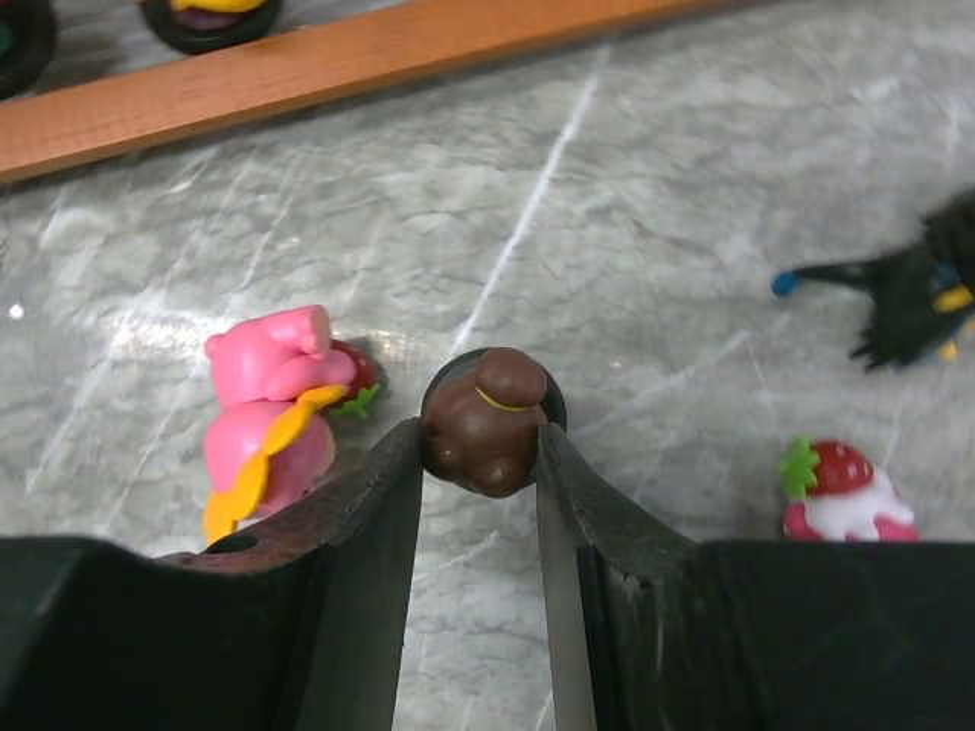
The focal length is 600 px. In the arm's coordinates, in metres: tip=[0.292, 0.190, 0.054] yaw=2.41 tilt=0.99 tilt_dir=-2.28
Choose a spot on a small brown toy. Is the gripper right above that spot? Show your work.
Small brown toy: at (485, 413)
Where the gripper would land: (477, 437)
Error right in the picture ≈ 0.002 m
Error up in the picture ≈ 0.006 m
Picture right, in the arm's axes = (cos(yaw), sin(yaw)) = (cos(2.41), sin(2.41)) = (-0.744, 0.668)
Picture up, in the arm's axes = (-sin(yaw), cos(yaw)) = (-0.668, -0.744)
Move = error right · picture right + error up · picture up = 0.002 · (-0.744, 0.668) + 0.006 · (-0.668, -0.744) = (-0.005, -0.003) m
New position = tip + move = (0.292, 0.190) + (-0.005, -0.003) = (0.287, 0.187) m
Length of the move = √((-0.005)² + (-0.003)²) = 0.006 m
Lined up (within 0.02 m)? 0.006 < 0.02, so yes
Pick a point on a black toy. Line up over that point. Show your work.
Black toy: at (913, 297)
Where the gripper would land: (477, 437)
Error right in the picture ≈ 0.118 m
Error up in the picture ≈ 0.038 m
Picture right, in the arm's axes = (cos(yaw), sin(yaw)) = (cos(2.41), sin(2.41)) = (-0.744, 0.668)
Picture up, in the arm's axes = (-sin(yaw), cos(yaw)) = (-0.668, -0.744)
Move = error right · picture right + error up · picture up = 0.118 · (-0.744, 0.668) + 0.038 · (-0.668, -0.744) = (-0.113, 0.051) m
New position = tip + move = (0.292, 0.190) + (-0.113, 0.051) = (0.179, 0.241) m
Length of the move = √((-0.113)² + 0.051²) = 0.124 m
Lined up before the move (within 0.02 m)? 0.124 ≥ 0.02, so no
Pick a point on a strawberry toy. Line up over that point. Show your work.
Strawberry toy: at (837, 491)
Where the gripper would land: (477, 437)
Error right in the picture ≈ 0.098 m
Error up in the picture ≈ -0.015 m
Picture right, in the arm's axes = (cos(yaw), sin(yaw)) = (cos(2.41), sin(2.41)) = (-0.744, 0.668)
Picture up, in the arm's axes = (-sin(yaw), cos(yaw)) = (-0.668, -0.744)
Move = error right · picture right + error up · picture up = 0.098 · (-0.744, 0.668) + (-0.015) · (-0.668, -0.744) = (-0.063, 0.077) m
New position = tip + move = (0.292, 0.190) + (-0.063, 0.077) = (0.229, 0.267) m
Length of the move = √((-0.063)² + 0.077²) = 0.099 m
Lined up before the move (within 0.02 m)? 0.099 ≥ 0.02, so no
